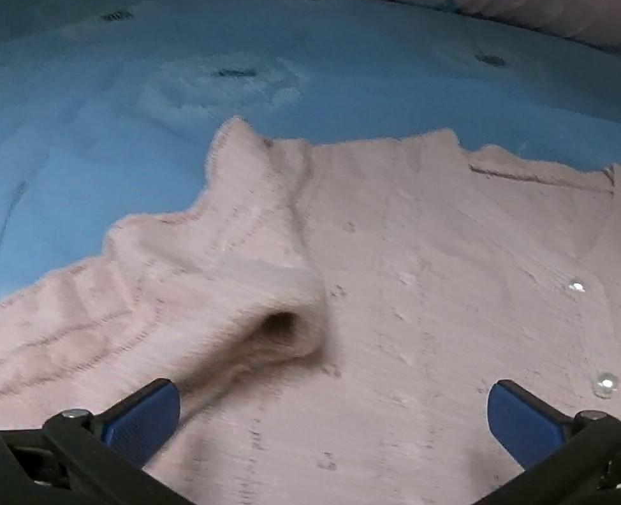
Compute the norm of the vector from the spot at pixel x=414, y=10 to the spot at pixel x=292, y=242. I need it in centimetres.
About 65.8 centimetres.
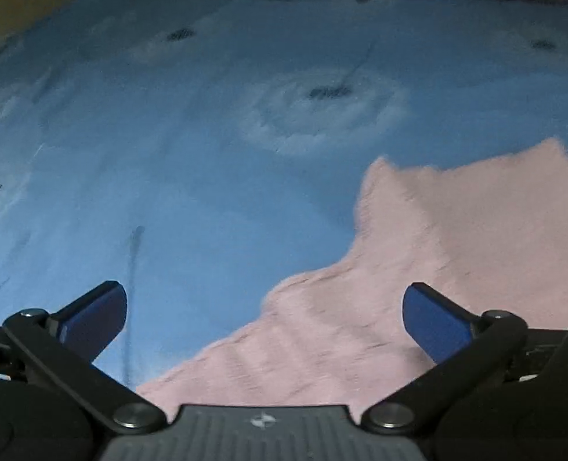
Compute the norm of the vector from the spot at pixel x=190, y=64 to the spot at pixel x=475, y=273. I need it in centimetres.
About 47.1 centimetres.
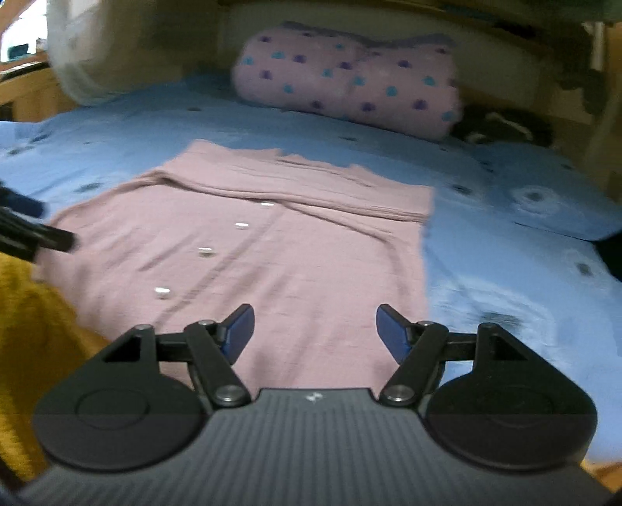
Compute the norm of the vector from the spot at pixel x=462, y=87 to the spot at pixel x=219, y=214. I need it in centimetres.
About 141.2 centimetres.
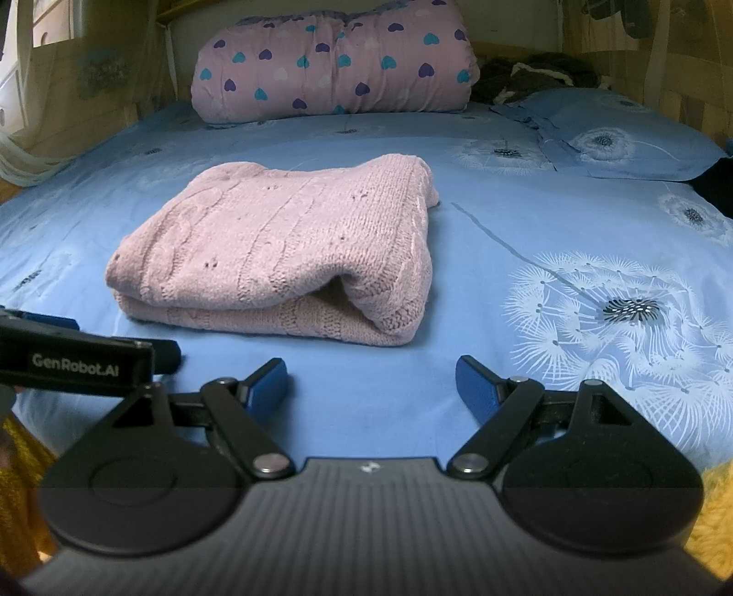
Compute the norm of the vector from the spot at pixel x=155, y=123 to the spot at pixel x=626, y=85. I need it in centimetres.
About 180.7 centimetres.
